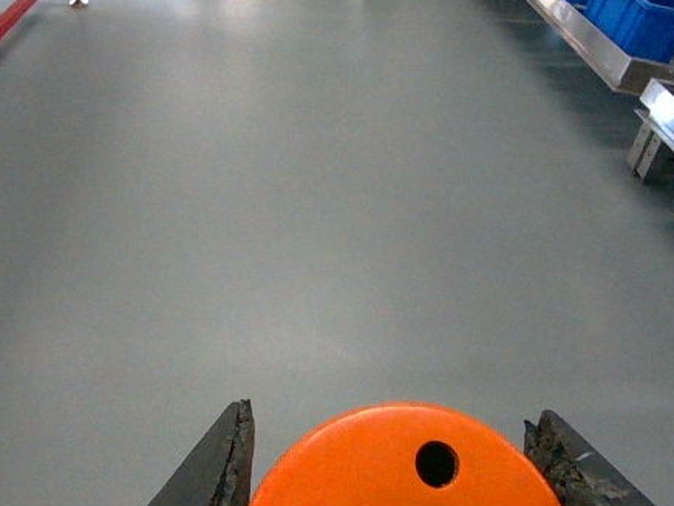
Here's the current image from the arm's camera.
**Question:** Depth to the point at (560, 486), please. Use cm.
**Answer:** 8.1

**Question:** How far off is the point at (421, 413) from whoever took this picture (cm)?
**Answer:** 8.1

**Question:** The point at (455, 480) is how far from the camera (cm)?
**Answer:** 7.8

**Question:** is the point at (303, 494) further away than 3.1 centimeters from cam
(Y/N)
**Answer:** Y

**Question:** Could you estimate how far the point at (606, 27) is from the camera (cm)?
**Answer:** 206.2

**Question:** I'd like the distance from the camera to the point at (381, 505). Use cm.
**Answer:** 7.6

